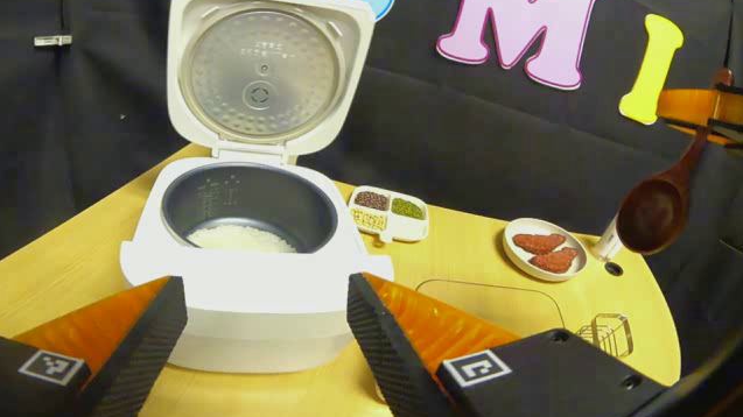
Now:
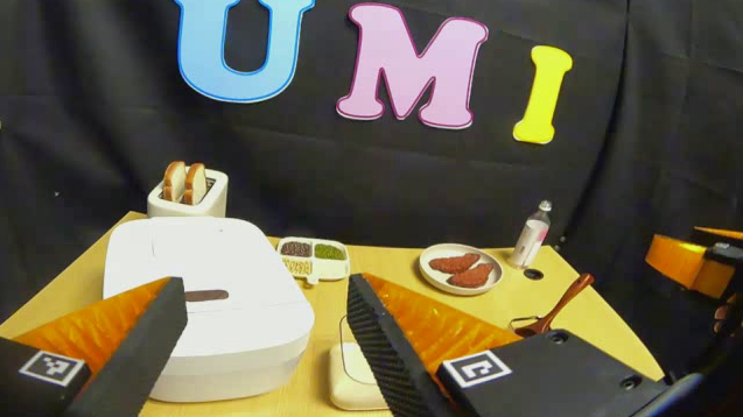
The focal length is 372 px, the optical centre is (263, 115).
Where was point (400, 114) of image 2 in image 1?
[506, 63]
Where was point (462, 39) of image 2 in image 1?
out of view
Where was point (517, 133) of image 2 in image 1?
[623, 107]
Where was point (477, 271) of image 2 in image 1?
[561, 255]
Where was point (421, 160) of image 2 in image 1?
[522, 119]
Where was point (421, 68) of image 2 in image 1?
[532, 14]
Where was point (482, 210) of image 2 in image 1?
[577, 186]
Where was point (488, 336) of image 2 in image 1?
on the gripper
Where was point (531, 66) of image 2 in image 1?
[644, 35]
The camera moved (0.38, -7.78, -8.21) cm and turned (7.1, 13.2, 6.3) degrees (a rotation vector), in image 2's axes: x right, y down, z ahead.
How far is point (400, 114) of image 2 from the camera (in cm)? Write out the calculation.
Same point in image 1: (506, 63)
Lens distortion: too large to triangulate
Depth by eye ≈ 82.5 cm
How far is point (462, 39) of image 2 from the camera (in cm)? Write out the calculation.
Same point in image 1: out of view, so can't triangulate
Depth by eye ≈ 78.3 cm
